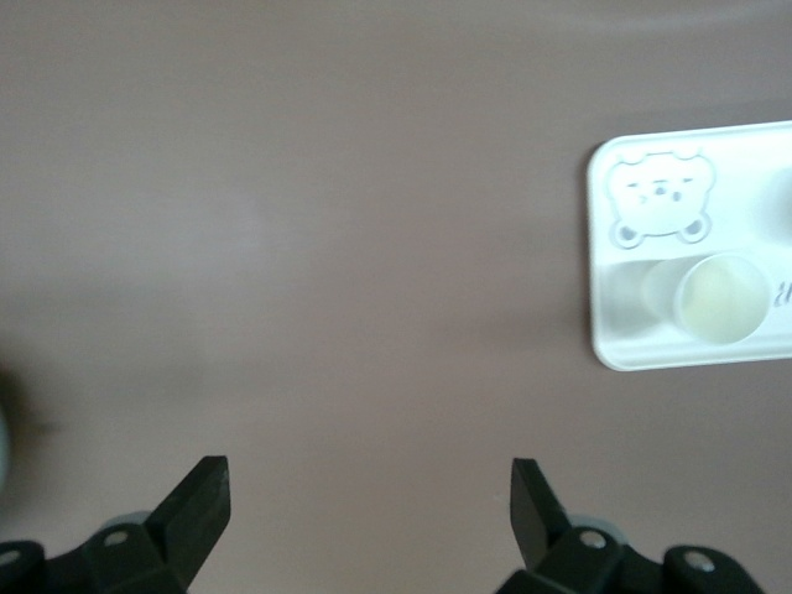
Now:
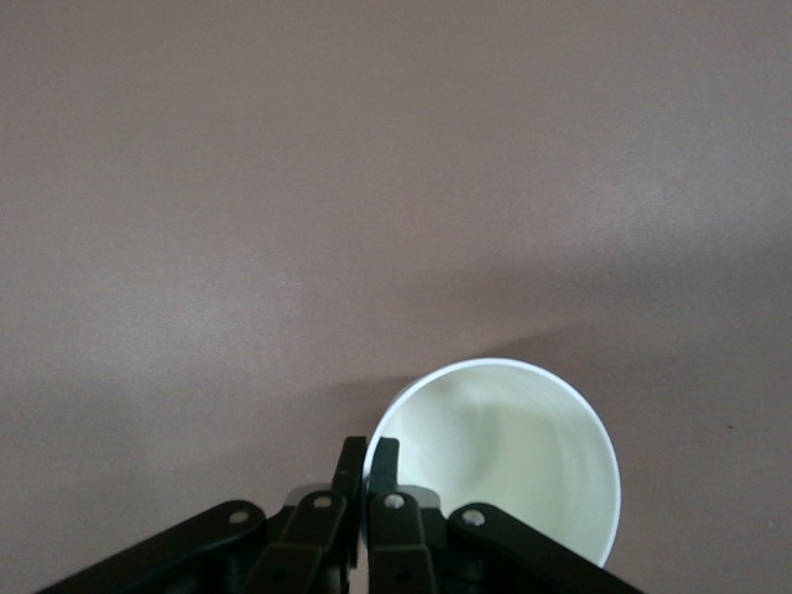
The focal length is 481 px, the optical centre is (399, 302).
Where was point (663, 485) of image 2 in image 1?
[448, 402]
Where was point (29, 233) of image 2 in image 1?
[152, 243]
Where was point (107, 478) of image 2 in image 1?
[184, 367]
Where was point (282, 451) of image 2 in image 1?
[269, 364]
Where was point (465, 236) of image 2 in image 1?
[368, 273]
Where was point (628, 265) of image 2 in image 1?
[445, 297]
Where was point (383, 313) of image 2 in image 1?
[324, 305]
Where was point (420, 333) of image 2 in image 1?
[340, 317]
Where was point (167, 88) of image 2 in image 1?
[226, 179]
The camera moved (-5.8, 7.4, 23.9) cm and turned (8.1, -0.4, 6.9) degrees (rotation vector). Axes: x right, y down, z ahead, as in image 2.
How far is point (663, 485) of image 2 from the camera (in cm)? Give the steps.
Match in image 1: (448, 402)
Lens distortion: small
Without the rotation = (448, 402) rotated by (-8.1, 0.4, -6.9) degrees = (470, 468)
Shift in x = 470 - 663 = -193 px
Pixels from centre = 470 - 399 = 71 px
Depth = (focal length × move right - pixels from centre × move ahead) / shift = (481 × (-5.8) - 71 × 23.9) / (-193) = (-2789.8 - 1696.9) / (-193) = -4486.7 / (-193) = 23.2 cm
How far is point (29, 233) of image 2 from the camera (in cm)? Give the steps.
Match in image 1: (152, 243)
Lens distortion: small
Without the rotation = (152, 243) rotated by (-8.1, 0.4, -6.9) degrees = (156, 341)
Shift in x = 156 - 29 = 127 px
Pixels from centre = 156 - 399 = -243 px
Depth = (focal length × move right - pixels from centre × move ahead) / shift = (481 × (-5.8) - (-243) × 23.9) / 127 = (-2789.8 - (-5807.7)) / 127 = 3017.9 / 127 = 23.8 cm
